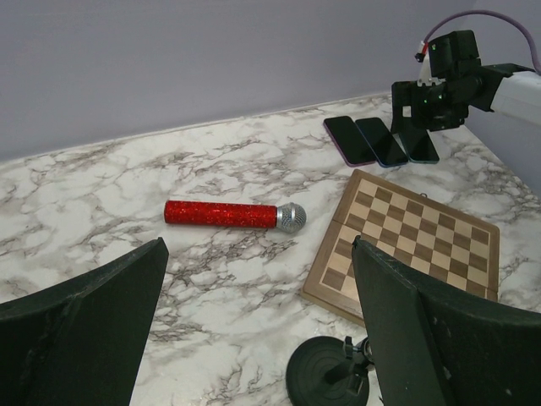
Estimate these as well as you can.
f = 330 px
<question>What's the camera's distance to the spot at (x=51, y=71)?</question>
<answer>About 0.522 m.</answer>
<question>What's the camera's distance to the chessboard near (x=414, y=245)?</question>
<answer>About 0.563 m.</answer>
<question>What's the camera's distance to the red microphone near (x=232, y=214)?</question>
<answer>About 0.545 m.</answer>
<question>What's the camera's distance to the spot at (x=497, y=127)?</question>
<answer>About 0.784 m.</answer>
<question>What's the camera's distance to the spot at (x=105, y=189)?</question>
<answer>About 0.587 m.</answer>
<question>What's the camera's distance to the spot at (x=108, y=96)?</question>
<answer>About 0.593 m.</answer>
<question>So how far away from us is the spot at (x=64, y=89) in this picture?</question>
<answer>About 0.553 m.</answer>
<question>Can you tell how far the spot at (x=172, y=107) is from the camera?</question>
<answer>About 0.663 m.</answer>
